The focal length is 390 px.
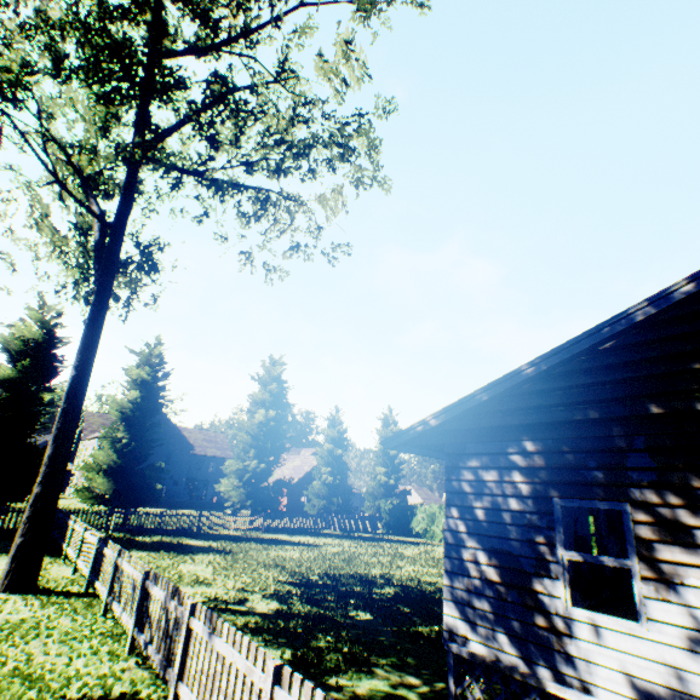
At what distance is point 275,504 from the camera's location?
31259mm

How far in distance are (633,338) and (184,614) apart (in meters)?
8.19

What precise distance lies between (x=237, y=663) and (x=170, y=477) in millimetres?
49026

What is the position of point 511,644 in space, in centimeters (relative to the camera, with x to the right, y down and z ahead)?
(254, 463, 594)

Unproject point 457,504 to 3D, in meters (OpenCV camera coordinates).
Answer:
(2.06, 2.97, 7.33)

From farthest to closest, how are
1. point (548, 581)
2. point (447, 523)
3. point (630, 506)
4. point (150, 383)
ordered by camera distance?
1. point (150, 383)
2. point (447, 523)
3. point (548, 581)
4. point (630, 506)

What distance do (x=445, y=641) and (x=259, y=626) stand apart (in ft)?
15.4

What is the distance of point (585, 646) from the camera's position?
526 cm

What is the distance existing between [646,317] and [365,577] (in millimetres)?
13985

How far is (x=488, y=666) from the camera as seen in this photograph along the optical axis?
614 centimetres

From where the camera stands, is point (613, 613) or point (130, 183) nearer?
point (613, 613)

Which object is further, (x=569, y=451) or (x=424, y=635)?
(x=424, y=635)

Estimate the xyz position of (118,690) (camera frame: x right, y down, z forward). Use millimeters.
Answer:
(-3615, 5338, 5948)

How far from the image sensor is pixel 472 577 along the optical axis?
6.70 m

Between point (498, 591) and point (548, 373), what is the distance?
3.76 m

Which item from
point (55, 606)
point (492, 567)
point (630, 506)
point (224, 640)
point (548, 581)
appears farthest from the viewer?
point (55, 606)

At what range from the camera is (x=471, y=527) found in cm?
698

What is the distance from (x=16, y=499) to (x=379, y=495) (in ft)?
94.8

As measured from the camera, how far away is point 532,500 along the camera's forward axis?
6.34 m

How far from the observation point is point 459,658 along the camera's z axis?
21.5ft

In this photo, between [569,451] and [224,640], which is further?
[569,451]

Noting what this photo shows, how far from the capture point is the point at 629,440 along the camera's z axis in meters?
5.60

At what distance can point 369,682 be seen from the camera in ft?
22.7
